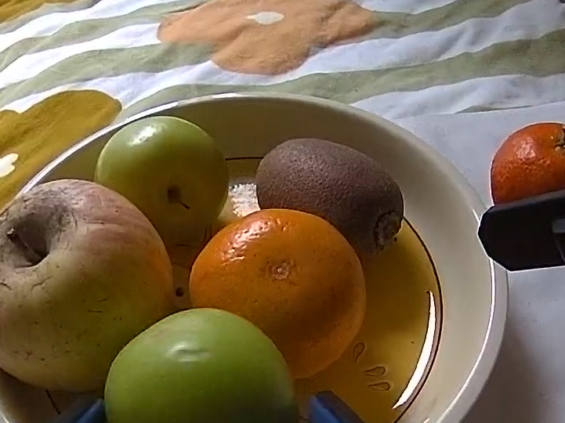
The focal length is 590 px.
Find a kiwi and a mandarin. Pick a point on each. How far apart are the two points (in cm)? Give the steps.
Kiwi: pixel (322, 178), depth ≈ 21.8 cm
Mandarin: pixel (283, 270), depth ≈ 18.1 cm
Gap across the image ≈ 4.1 cm
Depth gap = 21.8 − 18.1 = 3.7 cm
Distance = √(gap across the image² + depth gap²) = √(4.1² + 3.7²) = 5.5 cm
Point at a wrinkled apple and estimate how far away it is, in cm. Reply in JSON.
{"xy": [69, 273], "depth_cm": 17.3}
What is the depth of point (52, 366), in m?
0.176
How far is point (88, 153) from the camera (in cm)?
26.4
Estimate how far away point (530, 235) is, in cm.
12.9
